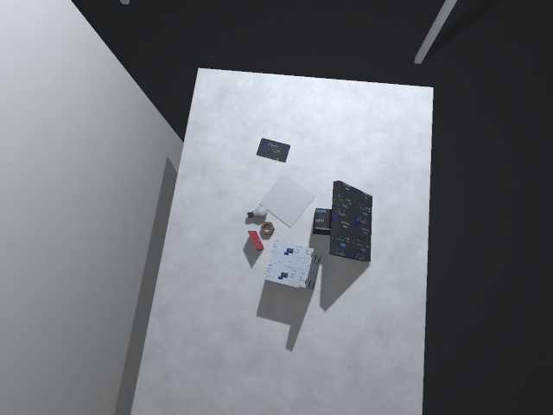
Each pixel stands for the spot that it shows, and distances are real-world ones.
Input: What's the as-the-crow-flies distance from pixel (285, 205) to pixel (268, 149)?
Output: 170 millimeters
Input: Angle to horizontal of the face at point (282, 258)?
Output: 0 deg
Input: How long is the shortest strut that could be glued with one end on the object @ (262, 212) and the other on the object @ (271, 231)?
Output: 10 millimeters
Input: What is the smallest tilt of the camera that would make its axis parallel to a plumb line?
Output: 13 deg
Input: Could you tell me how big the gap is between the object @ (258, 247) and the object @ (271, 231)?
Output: 15 millimeters
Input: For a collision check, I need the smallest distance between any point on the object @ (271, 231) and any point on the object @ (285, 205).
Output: 21 millimeters
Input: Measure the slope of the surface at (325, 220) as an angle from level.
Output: 0 deg
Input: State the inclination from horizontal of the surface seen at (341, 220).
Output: 47 deg
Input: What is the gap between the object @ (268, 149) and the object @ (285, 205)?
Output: 31 millimeters
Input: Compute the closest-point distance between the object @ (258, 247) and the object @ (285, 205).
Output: 63 millimeters
